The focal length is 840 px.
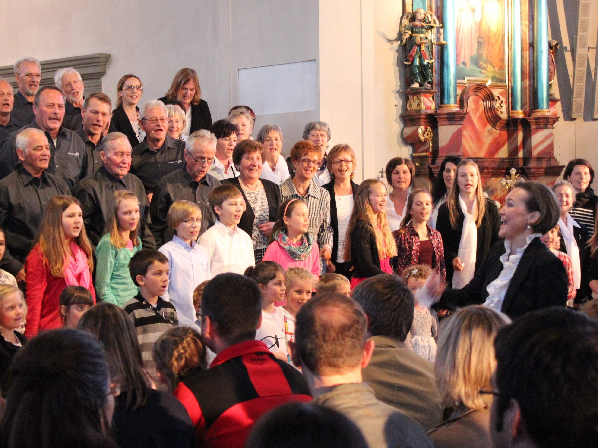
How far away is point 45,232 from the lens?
4.91m

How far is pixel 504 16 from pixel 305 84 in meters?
3.28

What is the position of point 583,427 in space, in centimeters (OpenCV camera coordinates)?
(48, 34, 142)

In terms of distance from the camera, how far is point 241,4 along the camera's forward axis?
10.2 metres

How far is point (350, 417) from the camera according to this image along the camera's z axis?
2.13 metres

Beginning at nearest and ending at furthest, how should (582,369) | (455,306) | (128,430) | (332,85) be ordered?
(582,369) → (128,430) → (455,306) → (332,85)

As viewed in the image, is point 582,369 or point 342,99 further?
point 342,99

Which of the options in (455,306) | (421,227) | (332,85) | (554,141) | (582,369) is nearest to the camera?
(582,369)

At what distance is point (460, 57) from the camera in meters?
11.0

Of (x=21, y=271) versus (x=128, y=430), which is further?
(x=21, y=271)

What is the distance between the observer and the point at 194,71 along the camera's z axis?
8.55 meters

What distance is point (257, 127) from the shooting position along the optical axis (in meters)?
10.2

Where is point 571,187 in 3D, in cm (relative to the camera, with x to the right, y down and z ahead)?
(232, -31, 721)

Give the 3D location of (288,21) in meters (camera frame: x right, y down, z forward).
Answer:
(-0.13, -2.37, 9.84)

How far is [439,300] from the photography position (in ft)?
18.7

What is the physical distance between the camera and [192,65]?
10.7 metres

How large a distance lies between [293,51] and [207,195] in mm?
4180

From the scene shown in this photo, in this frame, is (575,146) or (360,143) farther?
(575,146)

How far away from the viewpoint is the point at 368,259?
602 cm

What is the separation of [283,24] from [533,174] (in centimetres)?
399

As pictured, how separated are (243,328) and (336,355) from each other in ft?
1.89

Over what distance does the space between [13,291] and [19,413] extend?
291 cm

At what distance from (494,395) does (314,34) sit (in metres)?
8.53
